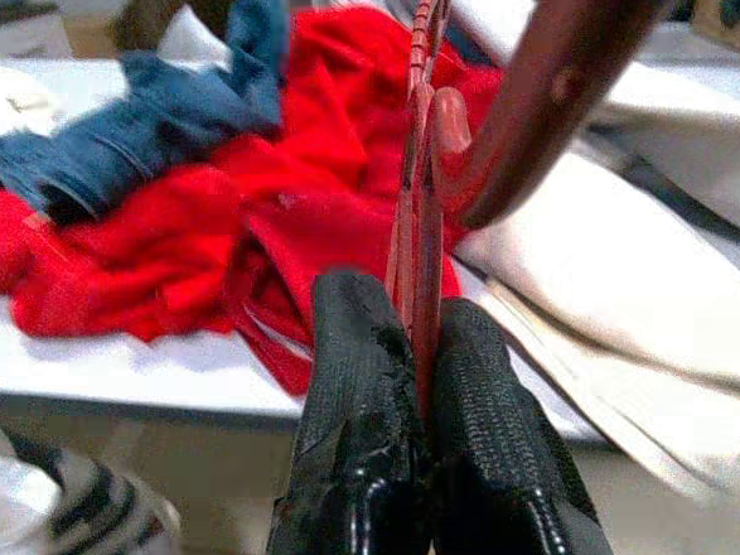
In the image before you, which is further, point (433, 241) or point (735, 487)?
point (735, 487)

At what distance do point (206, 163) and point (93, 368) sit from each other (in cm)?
12.3

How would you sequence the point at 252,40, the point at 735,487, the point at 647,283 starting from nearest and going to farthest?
the point at 735,487
the point at 647,283
the point at 252,40

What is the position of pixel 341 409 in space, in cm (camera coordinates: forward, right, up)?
(5.9, -0.3, -1.5)

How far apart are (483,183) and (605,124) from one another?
0.309 meters

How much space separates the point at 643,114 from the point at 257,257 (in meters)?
0.236

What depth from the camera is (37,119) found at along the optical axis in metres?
0.515

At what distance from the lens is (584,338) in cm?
25.4

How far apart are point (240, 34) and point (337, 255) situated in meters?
0.238

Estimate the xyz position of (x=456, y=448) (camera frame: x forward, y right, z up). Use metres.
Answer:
(0.061, 0.010, -0.020)

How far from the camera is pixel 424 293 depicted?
0.080 metres

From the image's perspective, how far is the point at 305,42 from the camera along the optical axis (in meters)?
0.350

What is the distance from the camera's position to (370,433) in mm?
56

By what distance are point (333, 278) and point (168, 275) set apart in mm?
207

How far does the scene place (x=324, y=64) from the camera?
0.347 metres

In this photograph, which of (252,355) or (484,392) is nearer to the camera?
(484,392)

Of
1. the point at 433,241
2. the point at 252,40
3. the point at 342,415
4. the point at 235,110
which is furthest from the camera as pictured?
the point at 252,40

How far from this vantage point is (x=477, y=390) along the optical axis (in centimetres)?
6.6

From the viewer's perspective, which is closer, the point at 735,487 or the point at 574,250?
the point at 735,487

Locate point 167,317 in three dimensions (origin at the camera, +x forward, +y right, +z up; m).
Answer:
(0.257, -0.101, -0.020)

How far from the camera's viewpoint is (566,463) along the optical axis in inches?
2.37

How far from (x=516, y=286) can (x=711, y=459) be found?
0.111 meters

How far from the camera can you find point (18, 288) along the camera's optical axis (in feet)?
0.938
